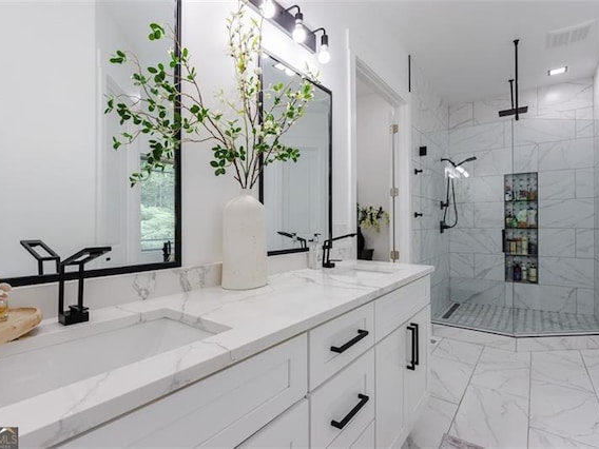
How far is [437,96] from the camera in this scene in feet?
12.8

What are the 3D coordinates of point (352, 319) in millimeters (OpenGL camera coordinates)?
(159, -287, -1011)

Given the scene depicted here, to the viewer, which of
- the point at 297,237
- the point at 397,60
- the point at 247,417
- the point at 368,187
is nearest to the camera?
the point at 247,417

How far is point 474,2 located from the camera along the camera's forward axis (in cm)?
235

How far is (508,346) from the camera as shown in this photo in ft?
9.24

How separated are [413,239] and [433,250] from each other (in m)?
0.70

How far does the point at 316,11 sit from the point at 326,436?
202cm

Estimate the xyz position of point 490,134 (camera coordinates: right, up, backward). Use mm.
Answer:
(2243, 1059, -3990)

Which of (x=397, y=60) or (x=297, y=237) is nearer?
(x=297, y=237)

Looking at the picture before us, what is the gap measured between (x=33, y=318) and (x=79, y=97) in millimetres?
572

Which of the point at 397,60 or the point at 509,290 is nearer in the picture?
the point at 397,60

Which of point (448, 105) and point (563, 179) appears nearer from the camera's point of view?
point (563, 179)

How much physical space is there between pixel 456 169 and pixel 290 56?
10.4 feet

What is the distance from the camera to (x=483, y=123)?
4071 mm

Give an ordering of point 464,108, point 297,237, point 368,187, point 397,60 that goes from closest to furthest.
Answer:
point 297,237
point 397,60
point 368,187
point 464,108

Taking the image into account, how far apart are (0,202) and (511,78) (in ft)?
14.2

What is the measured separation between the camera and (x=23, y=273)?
769 mm

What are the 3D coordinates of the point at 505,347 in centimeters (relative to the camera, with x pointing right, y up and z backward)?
(170, -102, -282)

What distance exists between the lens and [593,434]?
168 cm

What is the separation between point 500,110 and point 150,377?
4.69 metres

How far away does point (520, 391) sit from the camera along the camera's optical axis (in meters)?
2.11

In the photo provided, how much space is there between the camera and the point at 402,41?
112 inches

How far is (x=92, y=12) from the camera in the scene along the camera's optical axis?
3.01ft
